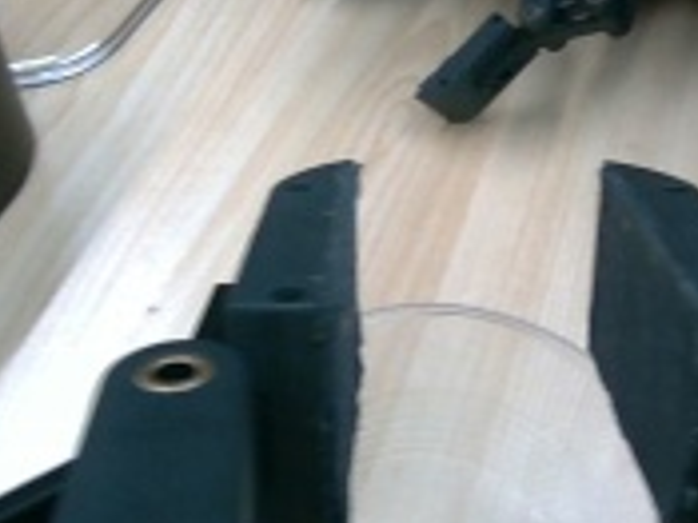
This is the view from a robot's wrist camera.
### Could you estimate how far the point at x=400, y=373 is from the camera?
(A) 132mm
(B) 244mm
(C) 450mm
(B)

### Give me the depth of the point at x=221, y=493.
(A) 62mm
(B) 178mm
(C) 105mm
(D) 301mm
(A)

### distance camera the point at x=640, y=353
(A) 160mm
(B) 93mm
(B)

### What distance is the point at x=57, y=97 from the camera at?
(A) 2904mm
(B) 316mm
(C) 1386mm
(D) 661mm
(B)

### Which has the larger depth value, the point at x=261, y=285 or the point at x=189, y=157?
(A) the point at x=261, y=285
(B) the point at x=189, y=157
(B)

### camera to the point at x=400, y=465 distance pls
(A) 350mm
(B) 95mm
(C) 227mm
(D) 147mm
(C)

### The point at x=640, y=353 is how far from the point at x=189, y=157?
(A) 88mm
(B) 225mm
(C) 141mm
(B)

